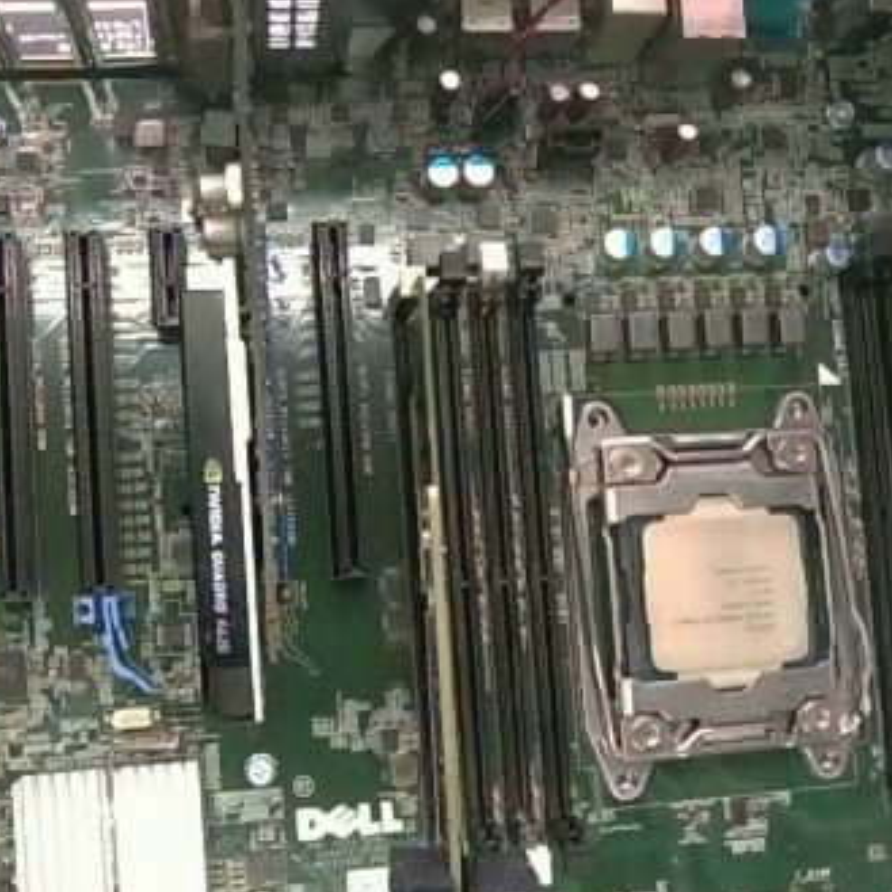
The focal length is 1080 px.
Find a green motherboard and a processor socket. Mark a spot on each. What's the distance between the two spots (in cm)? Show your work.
Green motherboard: pixel (760, 858), depth ≈ 28.0 cm
Processor socket: pixel (717, 633), depth ≈ 27.6 cm
Difference across the image ≈ 6.1 cm
Depth difference = 28.0 − 27.6 = 0.4 cm
Total distance = √(difference across the image² + depth difference²) = √(6.1² + 0.4²) = 6.1 cm
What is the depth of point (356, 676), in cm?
27.2
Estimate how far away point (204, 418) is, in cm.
20.3
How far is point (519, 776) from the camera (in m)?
0.272
